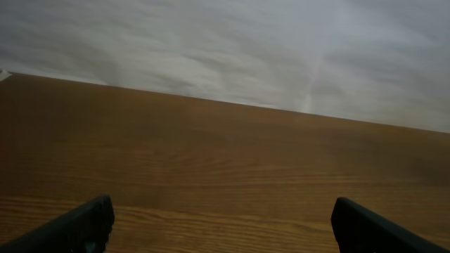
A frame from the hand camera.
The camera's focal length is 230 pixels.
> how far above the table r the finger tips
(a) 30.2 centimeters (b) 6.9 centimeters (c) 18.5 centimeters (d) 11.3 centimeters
(c)
